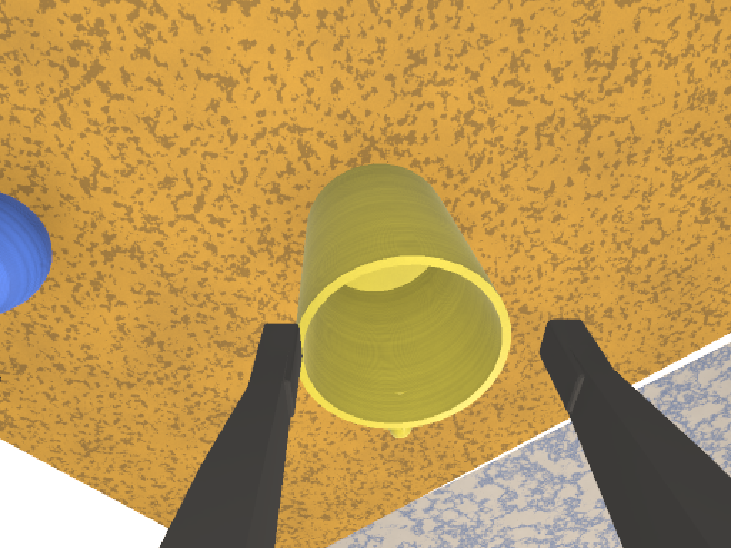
| the mug ahead of fingertips along the gripper's axis | 7.7 centimeters |
| side shift to align with the spot at (356, 508) | Left: 2.2 centimeters |
| the spot at (356, 508) observed depth | 34.8 centimeters |
